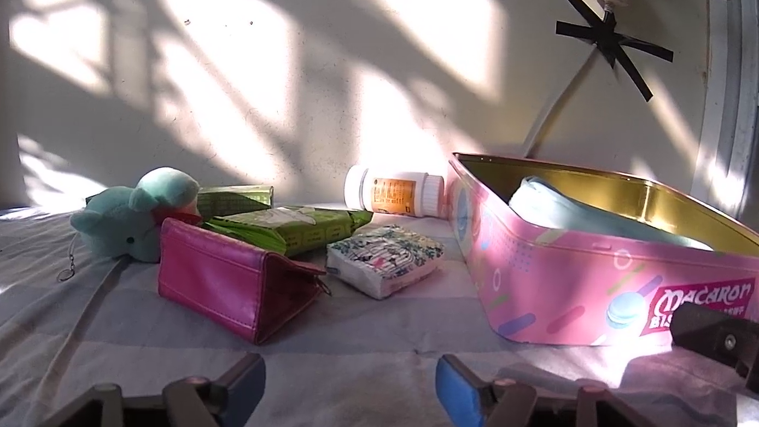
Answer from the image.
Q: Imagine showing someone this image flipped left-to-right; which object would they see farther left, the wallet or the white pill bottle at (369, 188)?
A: The white pill bottle.
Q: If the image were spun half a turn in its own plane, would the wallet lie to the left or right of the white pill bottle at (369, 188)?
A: Right.
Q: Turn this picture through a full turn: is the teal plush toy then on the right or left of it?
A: Left.
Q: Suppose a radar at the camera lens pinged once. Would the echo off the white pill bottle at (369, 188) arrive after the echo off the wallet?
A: Yes.
